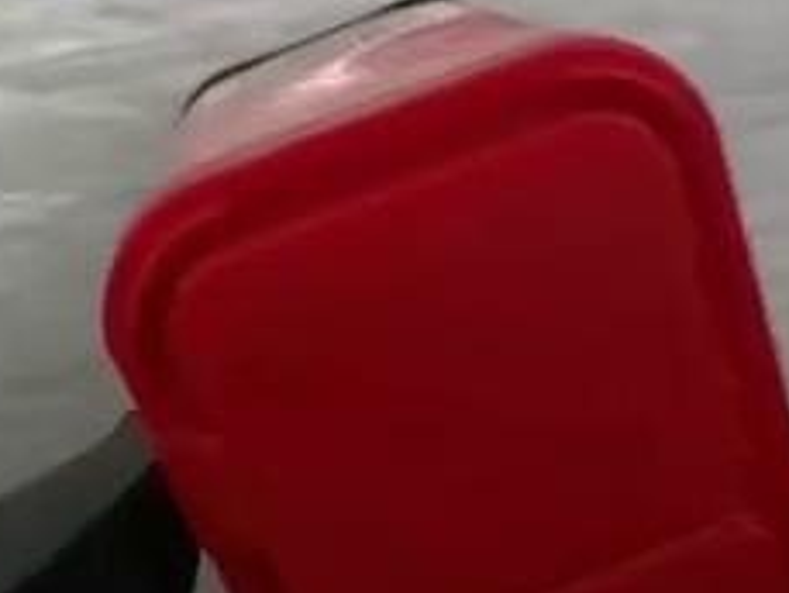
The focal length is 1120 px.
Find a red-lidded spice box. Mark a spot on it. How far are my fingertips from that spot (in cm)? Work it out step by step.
Where the fingertips would meet: at (557, 465), depth: about 11.0 cm
Red-lidded spice box: at (480, 449), depth: about 8.5 cm
Ahead = object depth - fingertip depth = 8.5 - 11.0 = -2.5 cm
Right of the fingertips: about -0.8 cm
Down from the fingertips: about -0.5 cm
Distance = sqrt(ahead^2 + right^2 + down^2) = sqrt((-2.5)^2 + (-0.8)^2 + (-0.5)^2) = 2.7 cm
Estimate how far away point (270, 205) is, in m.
0.078
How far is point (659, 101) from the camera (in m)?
0.080
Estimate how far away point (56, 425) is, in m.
0.160
